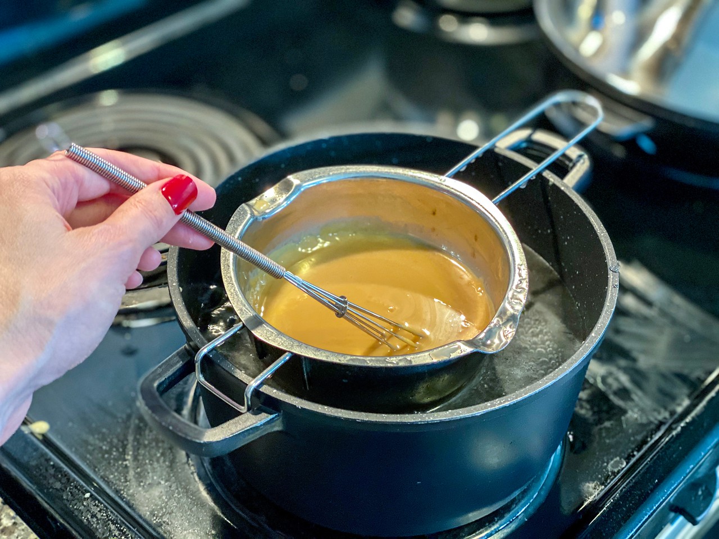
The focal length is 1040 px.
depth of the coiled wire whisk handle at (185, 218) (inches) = 16.5
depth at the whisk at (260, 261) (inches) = 17.2
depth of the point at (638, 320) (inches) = 22.2
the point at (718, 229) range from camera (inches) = 24.5
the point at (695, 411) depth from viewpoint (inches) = 19.6
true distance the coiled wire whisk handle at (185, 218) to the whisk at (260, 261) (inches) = 1.5
